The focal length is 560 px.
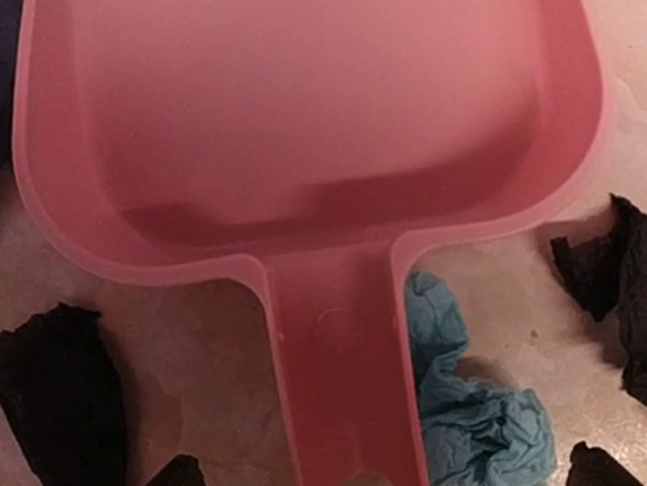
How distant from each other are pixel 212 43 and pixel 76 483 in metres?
0.127

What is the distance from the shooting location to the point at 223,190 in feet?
0.466

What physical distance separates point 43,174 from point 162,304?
0.045 metres

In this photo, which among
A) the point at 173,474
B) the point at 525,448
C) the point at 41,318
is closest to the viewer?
the point at 173,474

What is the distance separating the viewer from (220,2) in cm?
14.6

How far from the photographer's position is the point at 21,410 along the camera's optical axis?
13.7 cm

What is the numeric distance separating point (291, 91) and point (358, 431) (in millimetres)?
87

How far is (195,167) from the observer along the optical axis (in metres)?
0.143

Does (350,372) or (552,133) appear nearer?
(350,372)

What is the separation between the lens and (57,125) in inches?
5.14

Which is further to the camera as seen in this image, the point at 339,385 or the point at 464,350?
the point at 464,350

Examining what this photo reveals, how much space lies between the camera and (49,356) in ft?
0.449

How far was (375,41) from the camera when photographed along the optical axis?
14.3 centimetres

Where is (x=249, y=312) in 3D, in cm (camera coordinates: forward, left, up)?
(14.0, 1.9, -1.8)

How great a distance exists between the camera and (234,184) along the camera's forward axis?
14.2 centimetres

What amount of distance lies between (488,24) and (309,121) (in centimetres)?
5.7

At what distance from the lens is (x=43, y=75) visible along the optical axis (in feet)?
0.412

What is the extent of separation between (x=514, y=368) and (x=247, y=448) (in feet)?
0.236

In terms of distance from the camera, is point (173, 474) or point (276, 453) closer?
point (173, 474)

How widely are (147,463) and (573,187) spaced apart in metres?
0.127

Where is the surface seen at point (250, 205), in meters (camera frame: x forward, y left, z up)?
(0.142, 0.019, 0.010)

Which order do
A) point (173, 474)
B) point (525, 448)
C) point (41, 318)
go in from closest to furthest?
point (173, 474) < point (525, 448) < point (41, 318)

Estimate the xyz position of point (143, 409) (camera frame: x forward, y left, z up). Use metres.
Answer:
(0.140, 0.048, -0.044)
